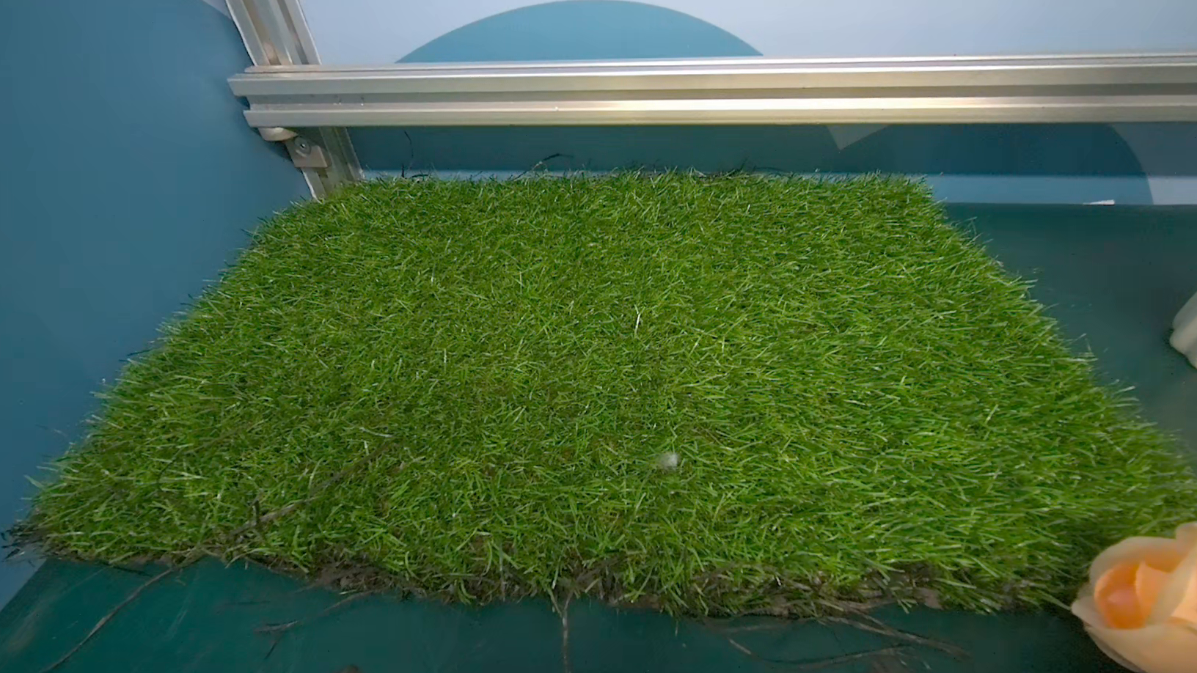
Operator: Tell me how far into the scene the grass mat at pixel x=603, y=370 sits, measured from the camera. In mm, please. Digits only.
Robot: 232
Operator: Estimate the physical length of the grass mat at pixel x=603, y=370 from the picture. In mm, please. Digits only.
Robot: 481
